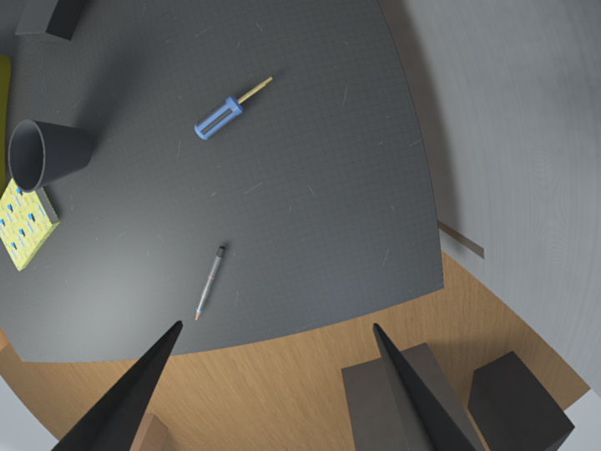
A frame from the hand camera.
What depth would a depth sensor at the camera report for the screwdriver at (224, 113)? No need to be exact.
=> ~274 millimeters
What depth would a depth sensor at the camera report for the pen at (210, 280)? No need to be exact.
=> ~348 millimeters
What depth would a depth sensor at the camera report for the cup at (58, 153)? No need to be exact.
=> ~226 millimeters
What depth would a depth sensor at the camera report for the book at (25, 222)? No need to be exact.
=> ~308 millimeters
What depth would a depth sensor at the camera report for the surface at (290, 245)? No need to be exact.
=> ~345 millimeters
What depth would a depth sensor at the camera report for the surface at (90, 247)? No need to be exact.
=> ~343 millimeters
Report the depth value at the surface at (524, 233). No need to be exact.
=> ~236 millimeters
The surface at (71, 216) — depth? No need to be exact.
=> ~328 millimeters
